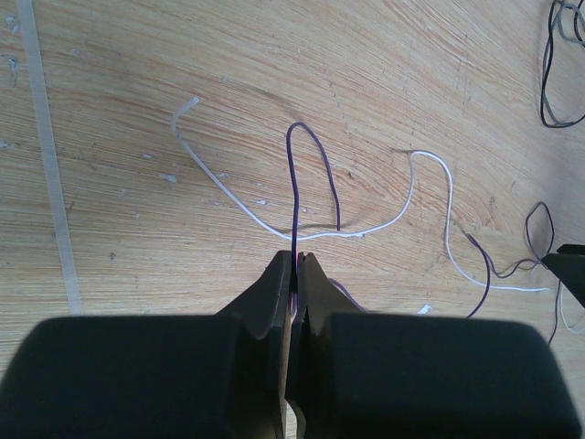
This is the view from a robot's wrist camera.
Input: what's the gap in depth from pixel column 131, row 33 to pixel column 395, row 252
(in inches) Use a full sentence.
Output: Seen from the camera, pixel column 395, row 252 lies further off than pixel column 131, row 33 by about 4.5 in.
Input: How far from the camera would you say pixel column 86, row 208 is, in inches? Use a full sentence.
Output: In this image, the depth of pixel column 86, row 208 is roughly 5.9 in.
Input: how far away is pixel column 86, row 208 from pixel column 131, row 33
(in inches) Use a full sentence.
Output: Measured point to point, pixel column 131, row 33 and pixel column 86, row 208 are 3.0 in apart.
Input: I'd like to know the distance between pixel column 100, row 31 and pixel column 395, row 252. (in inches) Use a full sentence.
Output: A string stretched from pixel column 100, row 31 to pixel column 395, row 252 would measure 8.7 in.
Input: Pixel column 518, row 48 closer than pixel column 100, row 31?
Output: Nope.
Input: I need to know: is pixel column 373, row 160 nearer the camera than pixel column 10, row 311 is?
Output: Nope.
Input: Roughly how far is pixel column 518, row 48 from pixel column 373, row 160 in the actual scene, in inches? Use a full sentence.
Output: From pixel column 518, row 48 to pixel column 373, row 160 it is 8.8 in.
